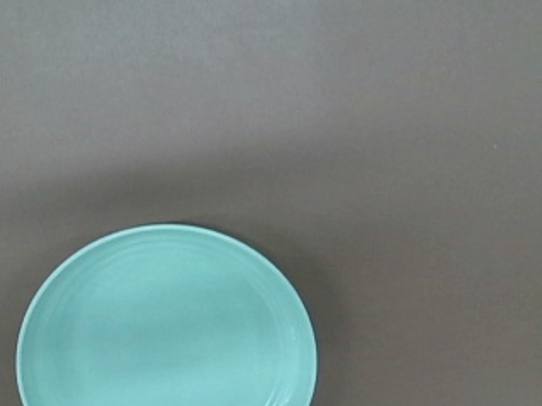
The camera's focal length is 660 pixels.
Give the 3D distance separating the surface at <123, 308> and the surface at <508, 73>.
roughly 29.2 cm
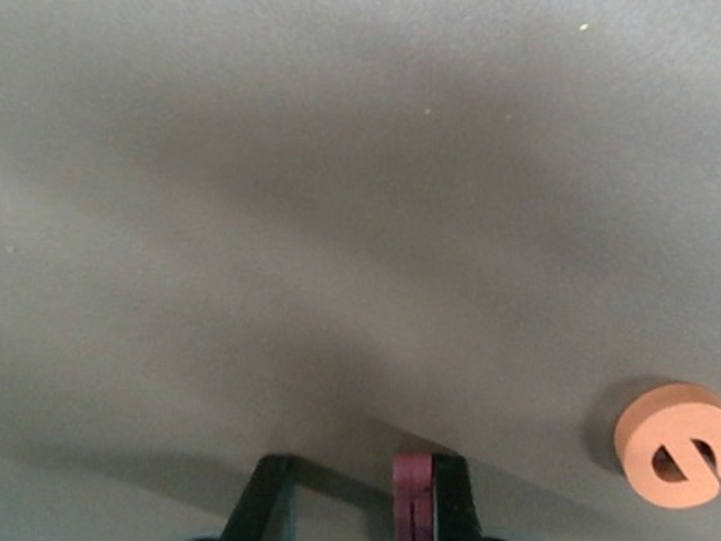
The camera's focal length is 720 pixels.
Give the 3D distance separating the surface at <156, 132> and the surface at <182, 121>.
roughly 0.5 cm
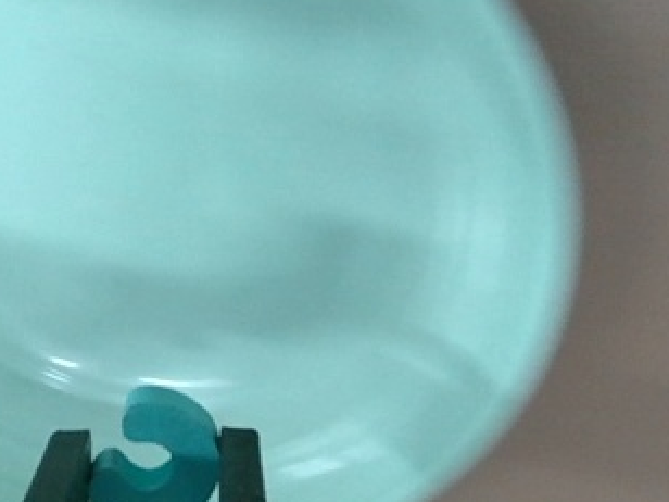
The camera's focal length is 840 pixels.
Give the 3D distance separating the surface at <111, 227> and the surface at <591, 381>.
roughly 13.0 cm
